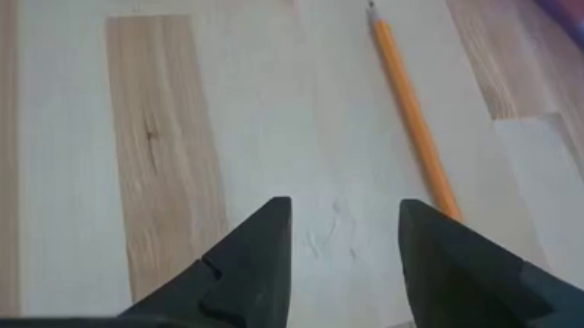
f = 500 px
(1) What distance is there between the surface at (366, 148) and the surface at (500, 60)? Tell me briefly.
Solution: About 10.0 cm apart.
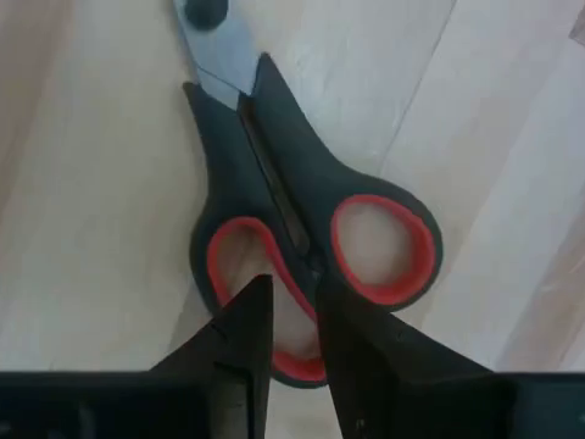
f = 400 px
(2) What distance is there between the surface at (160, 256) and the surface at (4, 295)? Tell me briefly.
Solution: About 4.5 cm apart.
